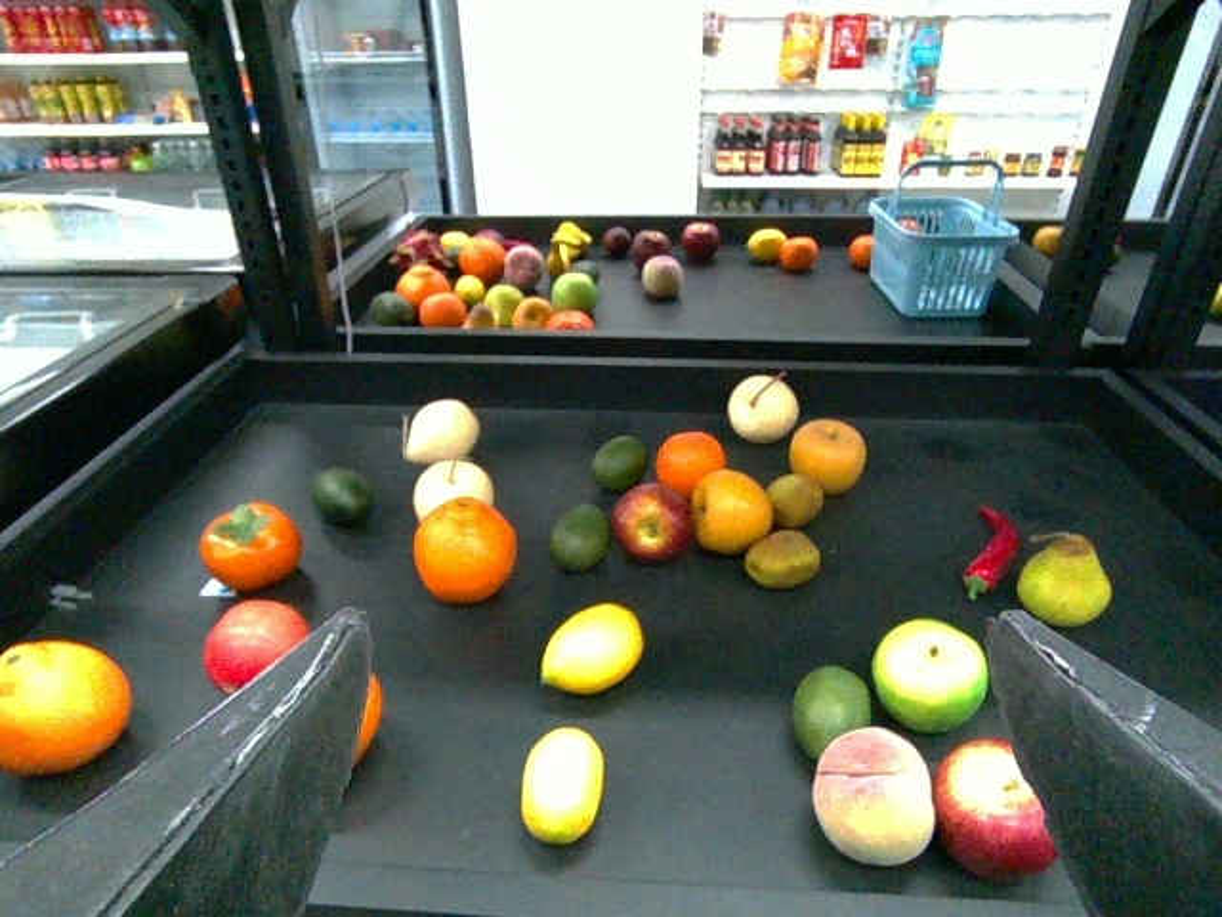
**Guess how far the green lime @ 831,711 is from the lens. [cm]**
55.8

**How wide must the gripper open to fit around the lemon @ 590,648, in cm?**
6.4

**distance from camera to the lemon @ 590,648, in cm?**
60.8

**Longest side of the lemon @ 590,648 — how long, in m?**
0.091

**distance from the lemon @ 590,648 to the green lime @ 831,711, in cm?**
18.8

